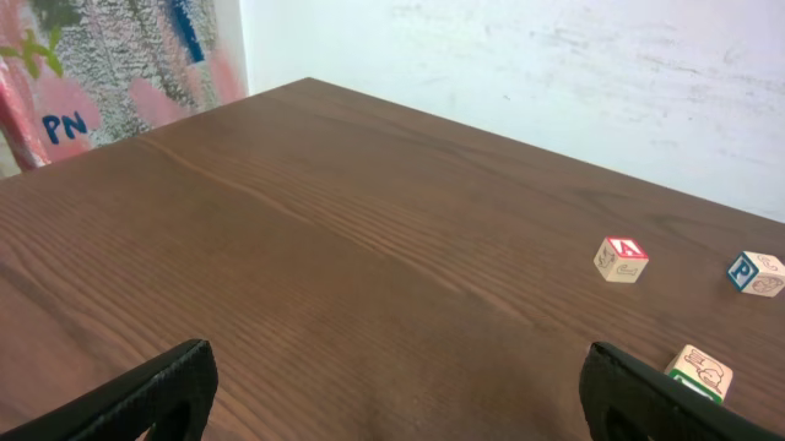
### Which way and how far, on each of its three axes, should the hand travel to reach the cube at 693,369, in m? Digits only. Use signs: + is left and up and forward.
-0.20, -0.13, 0.12

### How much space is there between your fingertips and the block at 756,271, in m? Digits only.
0.43

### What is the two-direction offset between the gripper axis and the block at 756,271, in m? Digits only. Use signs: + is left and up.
-0.33, -0.13

